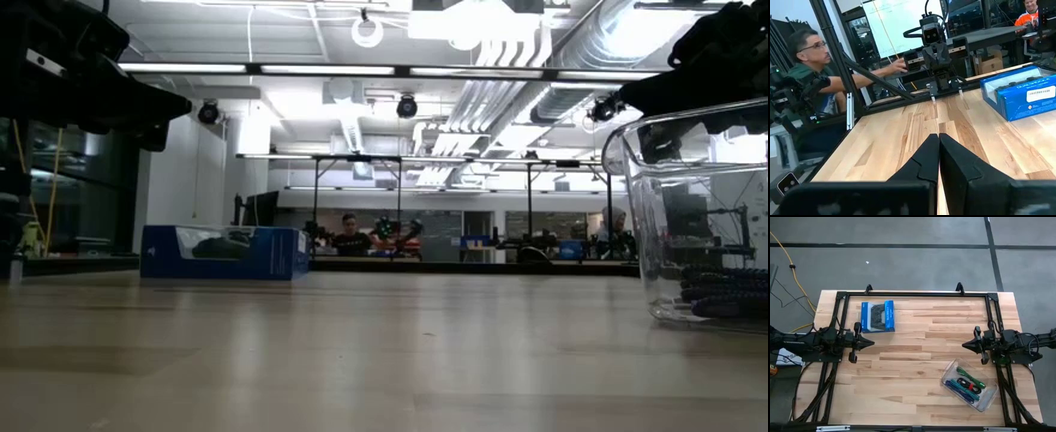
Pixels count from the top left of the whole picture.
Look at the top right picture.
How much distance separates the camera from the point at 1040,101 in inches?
16.87

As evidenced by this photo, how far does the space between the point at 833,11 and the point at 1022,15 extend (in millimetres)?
3120

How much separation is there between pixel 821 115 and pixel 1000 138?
77.0 cm

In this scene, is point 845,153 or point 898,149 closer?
point 898,149

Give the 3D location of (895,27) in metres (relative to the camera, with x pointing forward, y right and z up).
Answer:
(3.118, -0.280, 1.285)

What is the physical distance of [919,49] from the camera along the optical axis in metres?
0.578

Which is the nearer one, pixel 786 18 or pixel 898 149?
pixel 898 149

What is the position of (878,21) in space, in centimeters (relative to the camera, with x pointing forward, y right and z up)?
(312.6, -55.0, 138.2)

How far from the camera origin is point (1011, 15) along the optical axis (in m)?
3.148

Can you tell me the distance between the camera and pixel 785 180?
418mm

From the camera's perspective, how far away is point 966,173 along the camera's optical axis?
0.062 meters

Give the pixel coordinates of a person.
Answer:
(810, 65)

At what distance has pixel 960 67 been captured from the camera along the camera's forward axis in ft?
3.632

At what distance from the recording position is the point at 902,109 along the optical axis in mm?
734

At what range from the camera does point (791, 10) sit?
9.384 feet

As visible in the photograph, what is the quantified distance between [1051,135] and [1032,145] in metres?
0.049

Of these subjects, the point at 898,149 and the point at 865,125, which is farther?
the point at 865,125

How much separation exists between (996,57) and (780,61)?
316.4 centimetres
